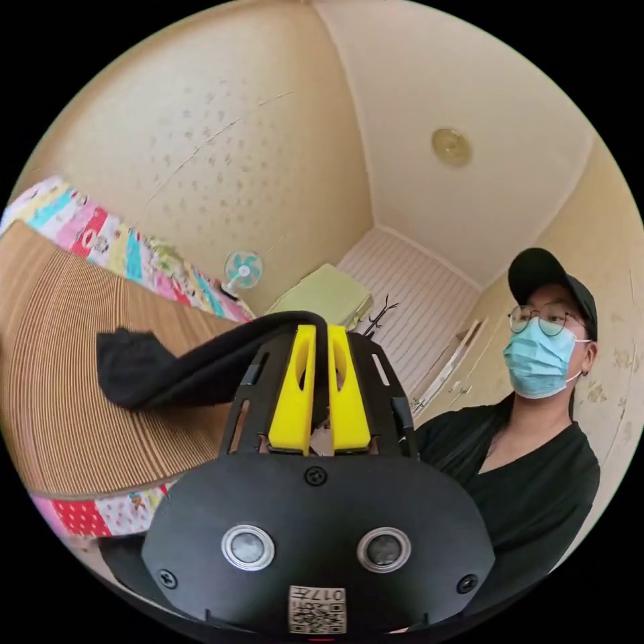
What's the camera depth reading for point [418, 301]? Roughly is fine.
2.8 m or so.
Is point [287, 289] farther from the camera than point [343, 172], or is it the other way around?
Point [287, 289], I'd say.
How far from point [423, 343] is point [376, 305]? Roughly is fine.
Best guess: 0.9 m.
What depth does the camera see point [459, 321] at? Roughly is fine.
2.5 m, roughly.
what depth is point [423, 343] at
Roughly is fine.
2.6 m.
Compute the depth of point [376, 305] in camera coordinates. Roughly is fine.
Around 2.9 m.
